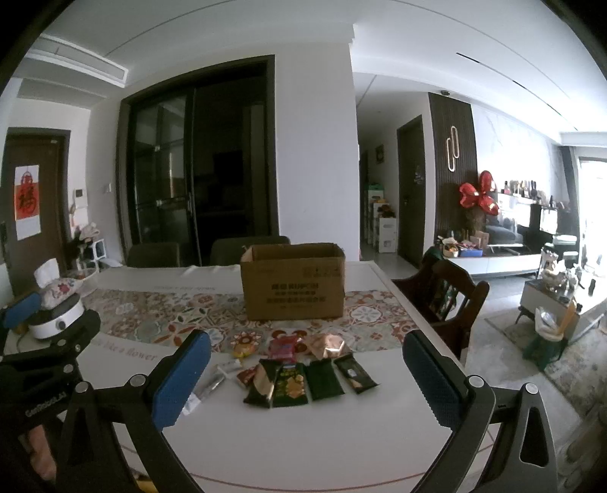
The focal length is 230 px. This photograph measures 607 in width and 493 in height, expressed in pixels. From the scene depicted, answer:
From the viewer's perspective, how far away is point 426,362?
3.17 inches

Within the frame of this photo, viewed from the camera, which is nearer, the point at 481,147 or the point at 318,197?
the point at 318,197

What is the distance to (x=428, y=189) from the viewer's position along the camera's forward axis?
247.4 centimetres

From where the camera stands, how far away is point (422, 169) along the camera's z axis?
8.578ft

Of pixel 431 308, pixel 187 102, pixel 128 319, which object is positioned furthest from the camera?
pixel 187 102

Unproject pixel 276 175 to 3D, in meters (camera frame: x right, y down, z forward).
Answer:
(-0.215, -0.606, 1.570)

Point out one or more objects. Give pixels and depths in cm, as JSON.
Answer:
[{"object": "cardboard box", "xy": [293, 283], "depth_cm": 50.3}, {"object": "snack packets", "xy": [304, 376], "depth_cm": 34.5}]

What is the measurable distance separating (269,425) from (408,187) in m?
3.566

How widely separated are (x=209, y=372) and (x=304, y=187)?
1446 mm

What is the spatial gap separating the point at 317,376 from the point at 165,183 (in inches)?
79.42

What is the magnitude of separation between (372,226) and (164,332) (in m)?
3.844

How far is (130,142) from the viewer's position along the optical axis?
151.1cm

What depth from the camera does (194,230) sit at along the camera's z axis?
178.8 cm

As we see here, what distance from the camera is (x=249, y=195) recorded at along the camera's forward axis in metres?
1.771

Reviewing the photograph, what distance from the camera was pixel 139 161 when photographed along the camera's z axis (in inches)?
62.88

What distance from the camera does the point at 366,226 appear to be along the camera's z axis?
4.132 m

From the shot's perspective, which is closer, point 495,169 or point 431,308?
point 431,308

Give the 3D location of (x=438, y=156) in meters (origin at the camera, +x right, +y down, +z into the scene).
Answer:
(1.508, -1.204, 2.181)
